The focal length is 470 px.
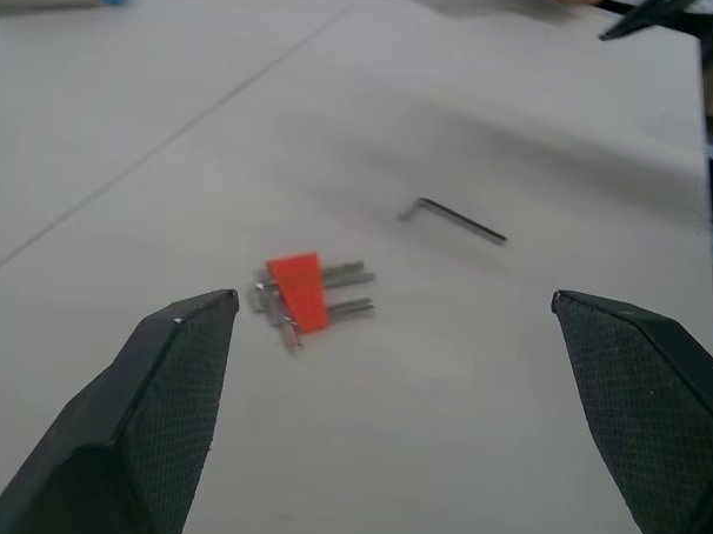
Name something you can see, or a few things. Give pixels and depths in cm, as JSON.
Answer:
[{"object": "holder", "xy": [298, 293], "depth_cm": 24.7}]

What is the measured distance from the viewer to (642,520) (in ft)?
0.232

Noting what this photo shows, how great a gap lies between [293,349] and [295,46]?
1.067 feet

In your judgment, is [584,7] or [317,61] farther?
[584,7]

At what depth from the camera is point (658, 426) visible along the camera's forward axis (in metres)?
0.068

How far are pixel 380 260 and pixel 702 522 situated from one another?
0.223 meters

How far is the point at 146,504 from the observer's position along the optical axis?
0.061 meters

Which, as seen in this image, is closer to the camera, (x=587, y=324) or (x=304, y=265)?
(x=587, y=324)

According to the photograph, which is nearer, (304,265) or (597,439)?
(597,439)

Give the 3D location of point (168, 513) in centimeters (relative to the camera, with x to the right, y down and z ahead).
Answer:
(-2.7, 3.6, 6.6)

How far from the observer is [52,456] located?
0.056 meters

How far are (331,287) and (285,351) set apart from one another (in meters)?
0.048

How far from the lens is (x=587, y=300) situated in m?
0.091

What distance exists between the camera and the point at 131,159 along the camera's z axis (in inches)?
12.20

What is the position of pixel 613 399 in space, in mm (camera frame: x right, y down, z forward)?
(45, 23, 80)

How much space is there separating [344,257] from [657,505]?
220 millimetres

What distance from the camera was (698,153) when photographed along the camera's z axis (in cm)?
42.2

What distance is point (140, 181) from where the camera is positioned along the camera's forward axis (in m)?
0.298
